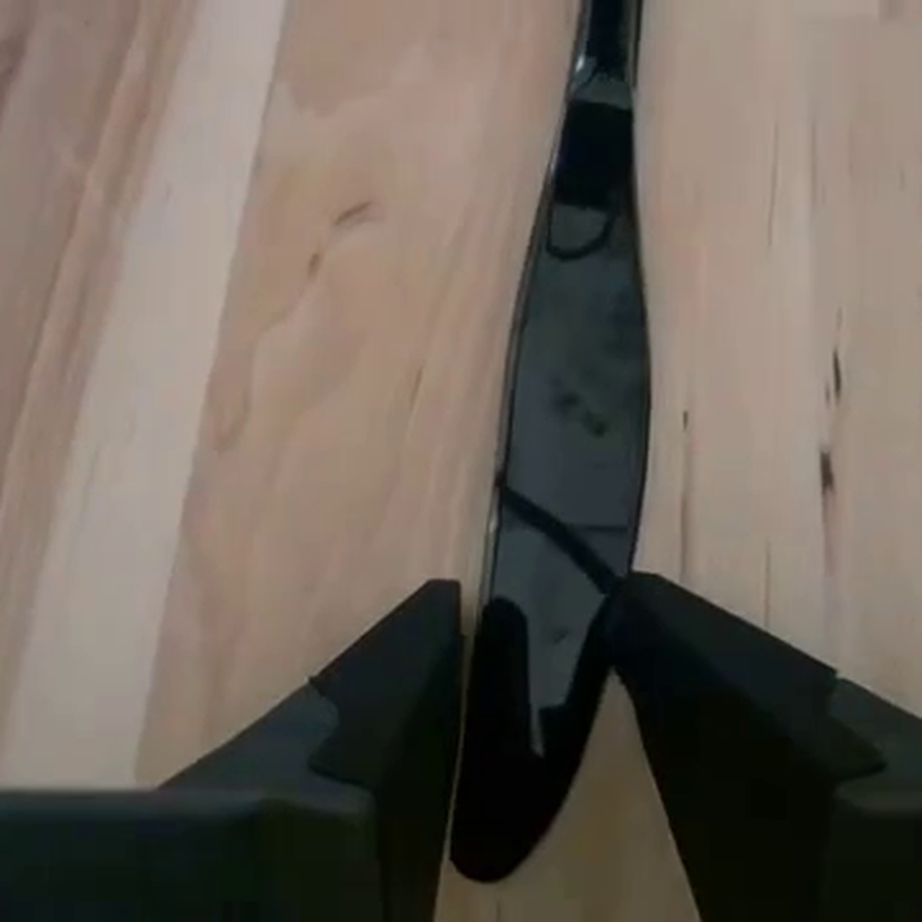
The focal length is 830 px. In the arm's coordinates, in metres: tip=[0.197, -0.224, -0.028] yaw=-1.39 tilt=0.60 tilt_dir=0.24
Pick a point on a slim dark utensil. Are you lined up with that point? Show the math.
Slim dark utensil: pixel (572, 385)
Where the gripper would land, going straight down: (547, 614)
Error right in the picture: about 0.003 m
Error up in the picture: about 0.025 m
Picture right, in the arm's axes = (cos(yaw), sin(yaw)) = (cos(-1.39), sin(-1.39)) = (0.180, -0.984)
Picture up, in the arm's axes = (-sin(yaw), cos(yaw)) = (0.984, 0.180)
Move = error right * picture right + error up * picture up = 0.003 * (0.180, -0.984) + 0.025 * (0.984, 0.180) = (0.025, 0.002) m
New position = tip + move = (0.197, -0.224) + (0.025, 0.002) = (0.222, -0.222) m
Distance to move = sqrt(0.025^2 + 0.002^2) = 0.025 m
Lined up (within 0.02 m)? 0.025 >= 0.02, so no
